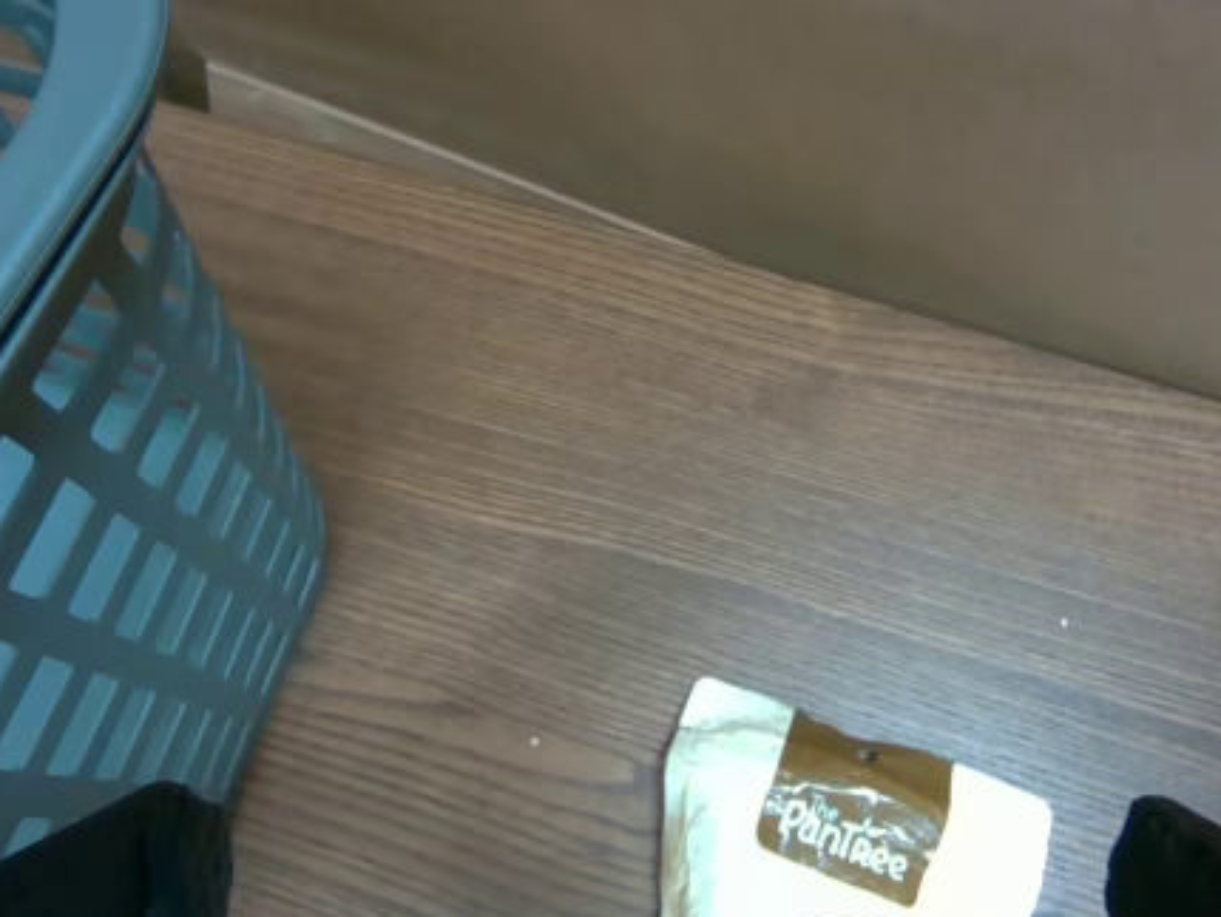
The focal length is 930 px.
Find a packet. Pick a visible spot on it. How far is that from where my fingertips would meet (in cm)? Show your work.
Where the fingertips would meet: pixel (649, 840), depth ≈ 9.5 cm
Packet: pixel (856, 853), depth ≈ 36.1 cm
Forward = object depth − fingertip depth = 36.1 − 9.5 = 26.6 cm
Right of the fingertips ≈ 7.8 cm
Down from the fingertips ≈ 9.9 cm
Straight-line distance = √(forward² + right² + down²) = √(26.6² + 7.8² + 9.9²) = 29.4 cm
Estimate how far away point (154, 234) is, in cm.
20.3
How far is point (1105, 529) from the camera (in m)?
0.432
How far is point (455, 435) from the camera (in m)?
0.442
